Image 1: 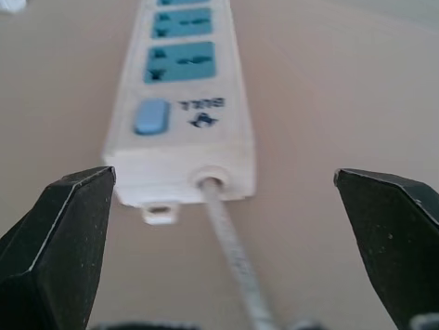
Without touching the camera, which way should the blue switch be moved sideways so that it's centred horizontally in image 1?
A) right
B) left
A) right
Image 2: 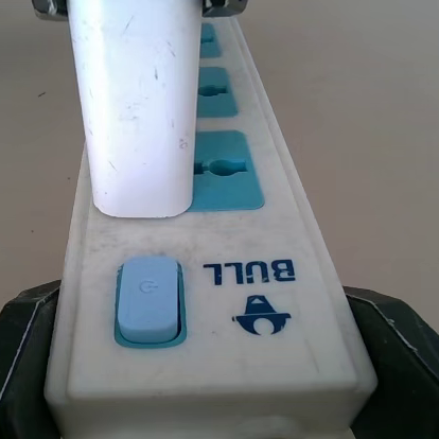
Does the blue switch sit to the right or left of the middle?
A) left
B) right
A) left
